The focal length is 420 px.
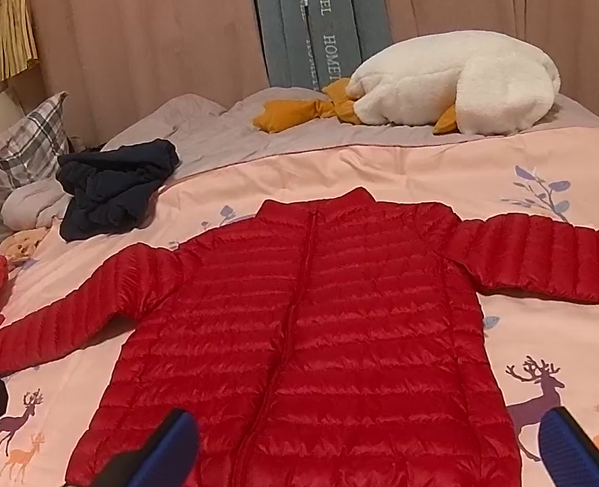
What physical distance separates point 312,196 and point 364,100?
281 millimetres

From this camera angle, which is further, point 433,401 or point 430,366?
point 430,366

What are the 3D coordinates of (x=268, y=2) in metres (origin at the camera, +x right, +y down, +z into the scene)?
(-0.140, -0.854, 1.292)

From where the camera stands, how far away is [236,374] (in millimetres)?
377

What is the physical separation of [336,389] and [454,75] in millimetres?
714

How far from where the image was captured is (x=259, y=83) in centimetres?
147.5

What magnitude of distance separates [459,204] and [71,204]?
0.870 meters

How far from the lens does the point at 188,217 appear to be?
834 millimetres

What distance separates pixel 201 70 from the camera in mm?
1478

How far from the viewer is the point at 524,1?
3.648 ft

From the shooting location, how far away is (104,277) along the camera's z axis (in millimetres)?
589

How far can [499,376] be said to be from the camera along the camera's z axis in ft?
1.097

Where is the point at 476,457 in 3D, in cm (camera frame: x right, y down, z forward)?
(12.2, 15.0, 24.4)

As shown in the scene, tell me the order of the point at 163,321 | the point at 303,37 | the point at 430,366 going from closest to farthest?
the point at 430,366, the point at 163,321, the point at 303,37

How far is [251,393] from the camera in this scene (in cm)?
34.6

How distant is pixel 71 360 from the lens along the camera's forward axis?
19.97 inches

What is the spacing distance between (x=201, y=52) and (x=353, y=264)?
4.193 feet

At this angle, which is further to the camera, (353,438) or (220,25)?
(220,25)

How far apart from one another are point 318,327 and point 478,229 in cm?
26.0

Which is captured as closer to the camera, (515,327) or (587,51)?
(515,327)

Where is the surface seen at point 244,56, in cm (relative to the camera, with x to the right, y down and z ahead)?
(-22.2, -69.2, 142.1)

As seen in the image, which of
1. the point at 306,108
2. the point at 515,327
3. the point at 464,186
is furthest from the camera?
the point at 306,108

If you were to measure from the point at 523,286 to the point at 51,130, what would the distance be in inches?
60.19
